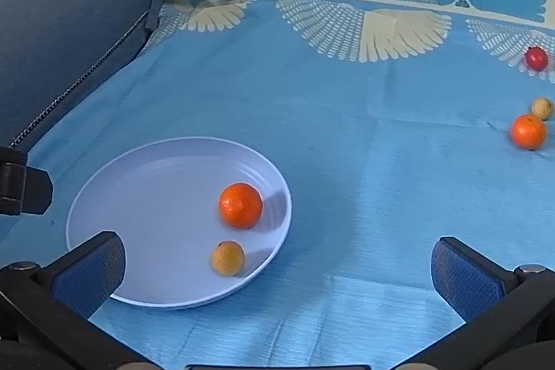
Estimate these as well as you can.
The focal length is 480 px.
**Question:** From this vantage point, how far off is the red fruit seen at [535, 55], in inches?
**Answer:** 21.5 in.

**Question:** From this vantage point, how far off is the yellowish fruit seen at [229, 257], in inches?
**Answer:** 13.6 in.

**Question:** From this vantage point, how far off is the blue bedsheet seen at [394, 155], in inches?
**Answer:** 18.1 in.

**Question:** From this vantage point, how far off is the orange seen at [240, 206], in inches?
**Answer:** 15.0 in.

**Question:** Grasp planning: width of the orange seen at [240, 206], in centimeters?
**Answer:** 3.6 cm.

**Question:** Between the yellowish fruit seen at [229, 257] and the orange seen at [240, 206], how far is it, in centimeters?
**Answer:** 4.9 cm.

